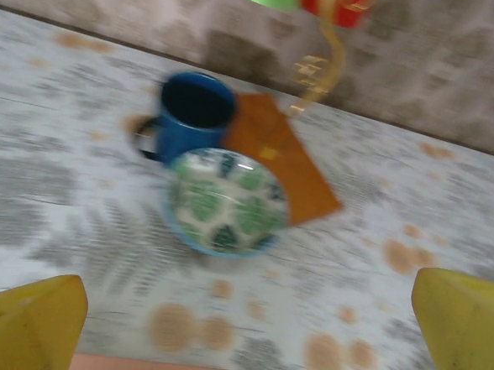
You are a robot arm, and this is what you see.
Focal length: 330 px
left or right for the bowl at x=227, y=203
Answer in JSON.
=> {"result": "left"}
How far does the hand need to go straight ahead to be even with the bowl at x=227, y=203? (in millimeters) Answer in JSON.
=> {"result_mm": 239}
